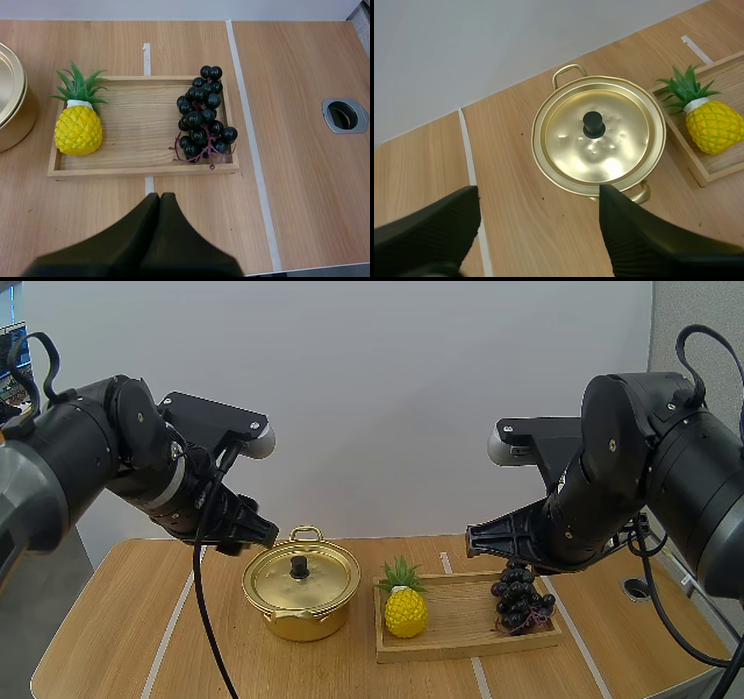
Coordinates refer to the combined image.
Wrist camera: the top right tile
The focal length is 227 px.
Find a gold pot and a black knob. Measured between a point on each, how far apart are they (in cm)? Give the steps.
Gold pot: pixel (597, 135), depth ≈ 27.8 cm
Black knob: pixel (594, 124), depth ≈ 26.2 cm
Difference across the image ≈ 1.5 cm
Depth difference = 27.8 - 26.2 = 1.6 cm
Straight-line distance = sqrt(difference across the image^2 + depth difference^2) = sqrt(1.5^2 + 1.6^2) = 2.2 cm
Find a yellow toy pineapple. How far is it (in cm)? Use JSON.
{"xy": [709, 118], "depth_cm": 27.3}
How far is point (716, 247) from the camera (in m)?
0.06
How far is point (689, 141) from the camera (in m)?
0.32
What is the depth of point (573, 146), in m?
0.29
